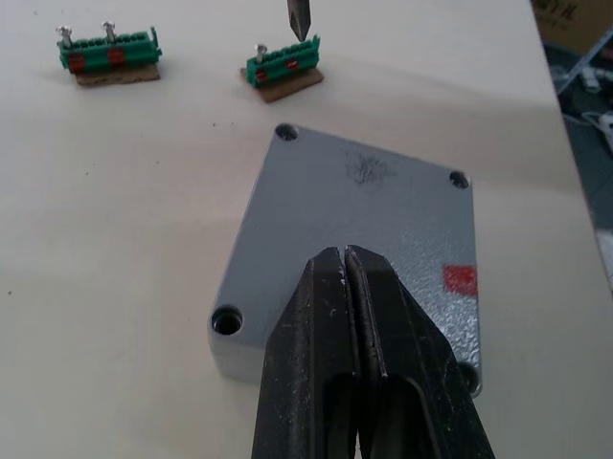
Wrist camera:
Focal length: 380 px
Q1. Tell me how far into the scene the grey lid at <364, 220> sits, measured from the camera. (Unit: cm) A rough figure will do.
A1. 12

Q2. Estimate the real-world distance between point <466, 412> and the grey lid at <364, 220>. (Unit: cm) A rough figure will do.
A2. 7

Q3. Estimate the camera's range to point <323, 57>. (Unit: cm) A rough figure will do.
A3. 24

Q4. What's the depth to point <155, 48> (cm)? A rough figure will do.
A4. 20

